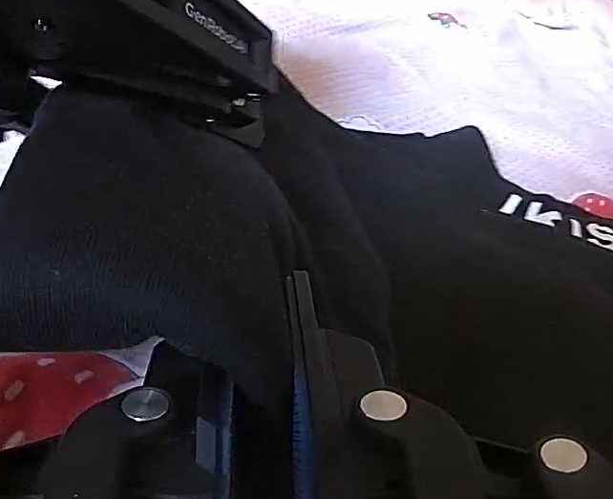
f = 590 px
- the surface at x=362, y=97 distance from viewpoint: 35 cm
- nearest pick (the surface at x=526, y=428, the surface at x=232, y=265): the surface at x=232, y=265
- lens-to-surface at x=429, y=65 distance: 40 cm
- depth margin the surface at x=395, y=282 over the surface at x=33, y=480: 15 cm
